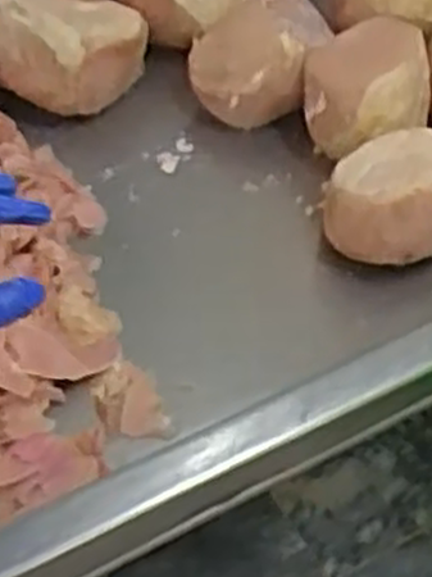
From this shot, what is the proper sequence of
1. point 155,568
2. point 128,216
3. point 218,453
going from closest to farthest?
point 218,453, point 128,216, point 155,568

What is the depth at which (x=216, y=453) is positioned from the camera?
2.375 ft

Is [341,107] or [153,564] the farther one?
[153,564]

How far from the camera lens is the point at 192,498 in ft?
2.345

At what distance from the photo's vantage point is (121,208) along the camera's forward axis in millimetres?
945

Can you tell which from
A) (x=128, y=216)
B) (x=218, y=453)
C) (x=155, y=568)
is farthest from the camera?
(x=155, y=568)

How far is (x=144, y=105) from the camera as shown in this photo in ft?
3.408

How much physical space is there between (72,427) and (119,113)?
38.2 centimetres

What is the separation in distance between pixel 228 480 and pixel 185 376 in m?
0.118

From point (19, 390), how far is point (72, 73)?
34.4 centimetres

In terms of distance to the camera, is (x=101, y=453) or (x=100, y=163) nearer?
(x=101, y=453)

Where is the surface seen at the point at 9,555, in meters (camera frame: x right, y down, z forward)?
(-0.137, 0.177, 0.661)

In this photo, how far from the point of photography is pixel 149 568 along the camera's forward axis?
5.132ft

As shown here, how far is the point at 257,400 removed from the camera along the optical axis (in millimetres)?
777

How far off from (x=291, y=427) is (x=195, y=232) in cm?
24.8

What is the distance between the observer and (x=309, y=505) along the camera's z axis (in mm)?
1679

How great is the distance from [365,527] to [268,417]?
964 millimetres

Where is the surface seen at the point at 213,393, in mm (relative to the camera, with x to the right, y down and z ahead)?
(-2, 83, 805)

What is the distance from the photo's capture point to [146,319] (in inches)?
33.95

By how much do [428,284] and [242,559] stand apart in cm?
86.2

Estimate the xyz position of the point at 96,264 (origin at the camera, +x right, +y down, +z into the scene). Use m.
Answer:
(-0.105, -0.020, 0.898)

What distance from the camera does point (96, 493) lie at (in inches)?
27.21

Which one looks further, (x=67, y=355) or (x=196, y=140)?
(x=196, y=140)
